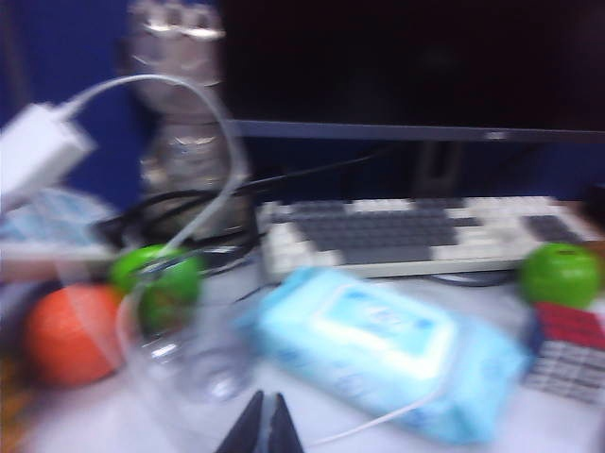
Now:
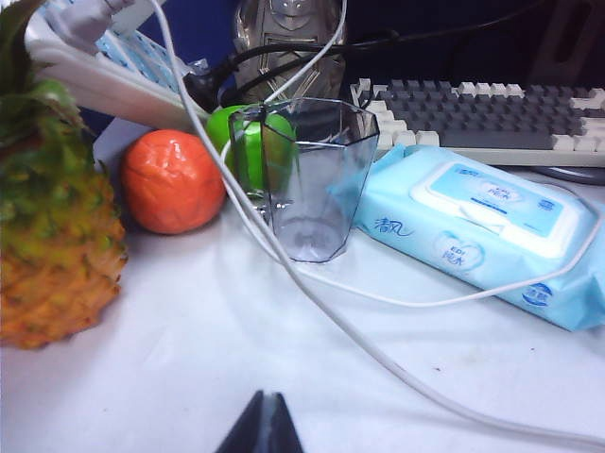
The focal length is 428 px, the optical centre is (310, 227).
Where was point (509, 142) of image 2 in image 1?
[394, 256]
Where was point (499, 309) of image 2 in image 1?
[390, 432]
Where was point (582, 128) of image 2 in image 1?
[455, 238]
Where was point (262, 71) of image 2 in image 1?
[170, 207]
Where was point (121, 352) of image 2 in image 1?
out of view
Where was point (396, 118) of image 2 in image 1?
[295, 240]
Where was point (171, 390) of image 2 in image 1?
out of view
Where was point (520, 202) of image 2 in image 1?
[400, 324]
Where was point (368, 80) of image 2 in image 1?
[271, 204]
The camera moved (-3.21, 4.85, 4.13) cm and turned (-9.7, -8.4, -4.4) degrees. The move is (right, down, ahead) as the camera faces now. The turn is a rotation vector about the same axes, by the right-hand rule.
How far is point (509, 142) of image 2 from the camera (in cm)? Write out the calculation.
Match in image 1: (394, 256)
Lens distortion: small
Without the rotation = (394, 256) rotated by (9.7, 8.4, 4.4) degrees = (462, 192)
Disparity in y = 192 - 142 = 50 px
Pixels from centre = 192 - 227 = -35 px
Depth = (focal length * move down - pixels from centre * move ahead) / disparity = (428 * 4.85 - (-35) * 4.13) / 50 = (2075.8 - (-144.55)) / 50 = 2220.35 / 50 = 44.4 cm
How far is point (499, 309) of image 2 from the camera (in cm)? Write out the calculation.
Match in image 1: (390, 432)
Lens distortion: small
Without the rotation = (390, 432) rotated by (9.7, 8.4, 4.4) degrees = (437, 362)
Disparity in x = 437 - 499 = -62 px
Pixels from centre = 437 - 310 = 127 px
Depth = (focal length * move right - pixels from centre * move ahead) / disparity = (428 * (-3.21) - 127 * 4.13) / (-62) = (-1373.88 - 524.51) / (-62) = -1898.39 / (-62) = 30.6 cm
